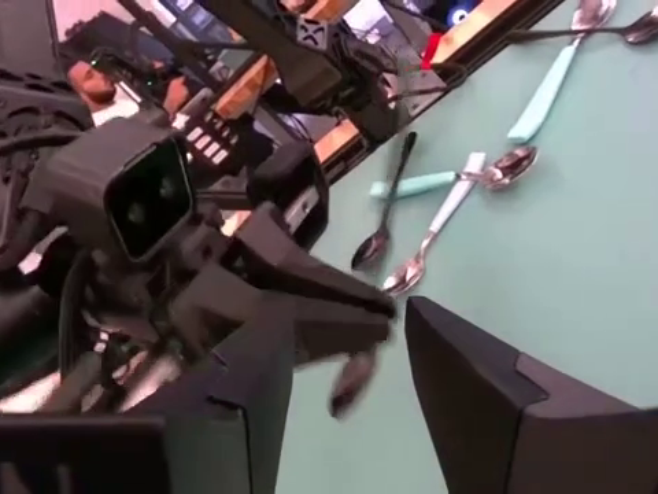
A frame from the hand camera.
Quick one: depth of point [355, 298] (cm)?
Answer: 16.7
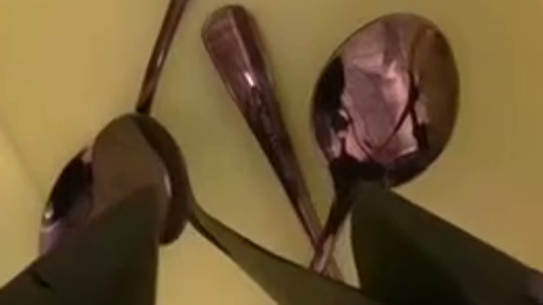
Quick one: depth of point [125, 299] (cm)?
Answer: 7.7
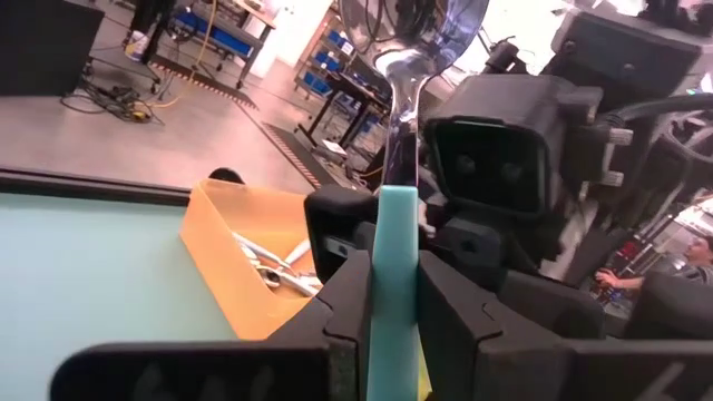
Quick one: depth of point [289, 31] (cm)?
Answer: 503.8
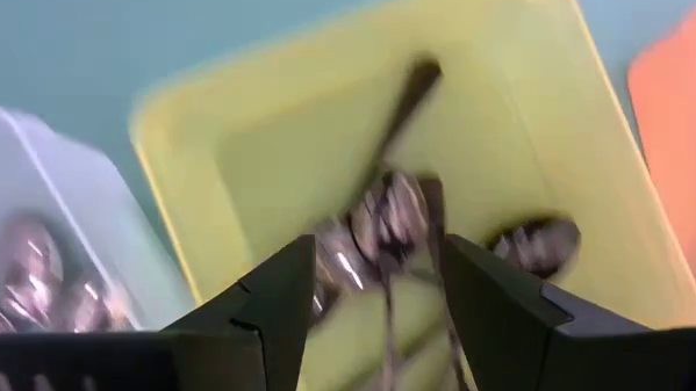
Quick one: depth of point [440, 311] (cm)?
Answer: 20.5
